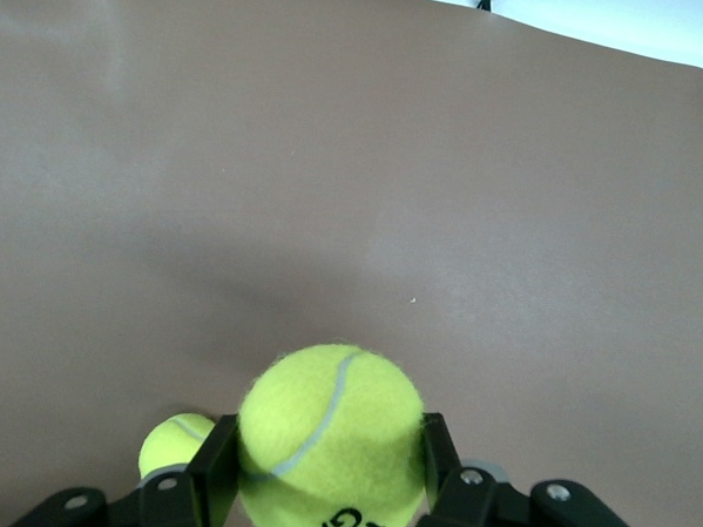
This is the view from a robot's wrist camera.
Q: Guess how far the ball near x=330, y=432 is from the lens. Report lengths in meters.
A: 0.13 m
Q: How far away from the viewer does the point at x=92, y=142 sit in meters?
A: 0.43 m
Q: How far does the camera sit from the point at x=680, y=150 in meters?
A: 0.38 m
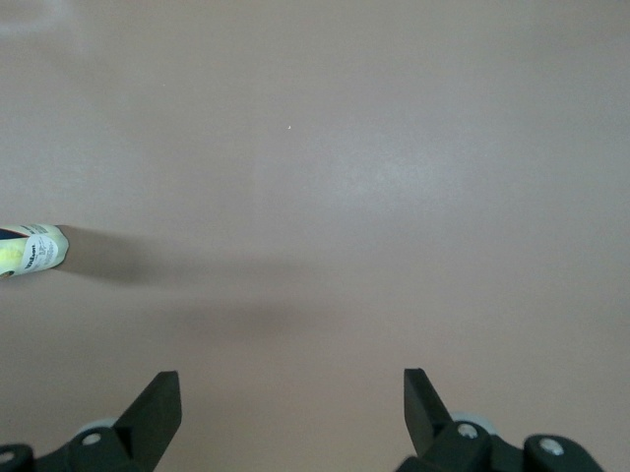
Q: Guess how far the point at x=524, y=17 is from the lens. Report lengths in meters.
A: 0.59 m
Q: How far away from the viewer does the point at x=551, y=51 sit in meters?
A: 0.59 m
Q: How far does the camera sit from the point at x=46, y=165 in meters?
A: 0.61 m
